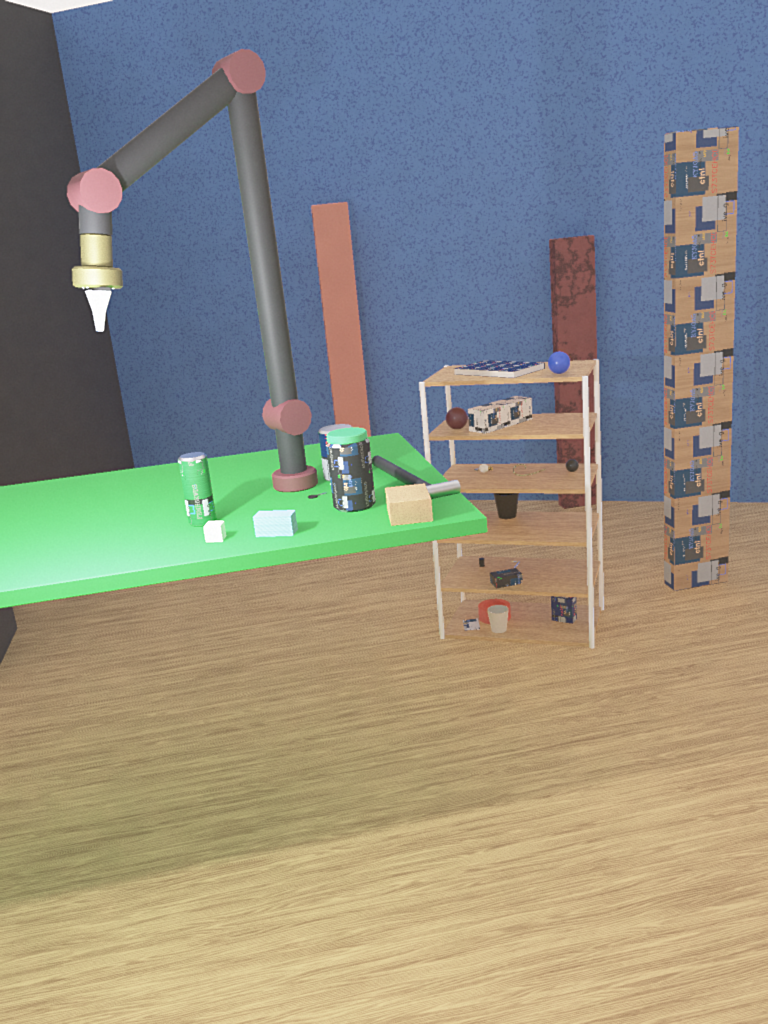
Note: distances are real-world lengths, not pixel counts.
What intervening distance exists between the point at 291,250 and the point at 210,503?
3038mm

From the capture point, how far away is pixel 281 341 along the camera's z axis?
5.901ft

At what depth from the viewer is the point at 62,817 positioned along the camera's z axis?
2322 mm

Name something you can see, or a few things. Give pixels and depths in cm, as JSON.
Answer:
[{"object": "can", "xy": [197, 488], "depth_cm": 168.1}, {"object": "hammer", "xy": [411, 479], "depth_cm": 180.3}]

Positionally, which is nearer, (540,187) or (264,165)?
(264,165)

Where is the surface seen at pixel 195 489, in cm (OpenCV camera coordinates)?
(-35.0, -4.2, 168.1)

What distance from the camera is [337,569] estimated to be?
3820 mm

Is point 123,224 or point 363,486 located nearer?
point 363,486

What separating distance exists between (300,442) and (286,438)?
3.2 cm

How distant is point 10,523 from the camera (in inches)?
72.86

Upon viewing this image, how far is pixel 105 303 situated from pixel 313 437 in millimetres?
3141

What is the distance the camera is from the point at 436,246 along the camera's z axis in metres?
4.228

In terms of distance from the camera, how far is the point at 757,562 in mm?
3474

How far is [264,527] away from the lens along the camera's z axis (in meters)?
1.613

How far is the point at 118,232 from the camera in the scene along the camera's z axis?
473.0 cm

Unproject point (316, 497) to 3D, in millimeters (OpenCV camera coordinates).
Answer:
(-135, -29, 1819)

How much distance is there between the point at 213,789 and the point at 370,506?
108.0 cm

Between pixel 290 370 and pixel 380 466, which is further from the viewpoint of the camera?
pixel 380 466
